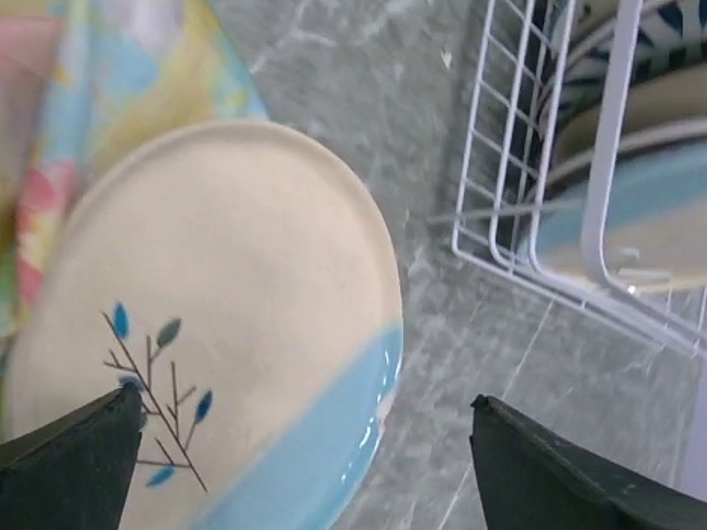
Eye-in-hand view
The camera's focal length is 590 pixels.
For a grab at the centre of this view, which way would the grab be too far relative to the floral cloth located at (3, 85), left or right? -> Right
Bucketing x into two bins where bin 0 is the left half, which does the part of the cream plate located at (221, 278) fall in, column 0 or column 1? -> Column 0
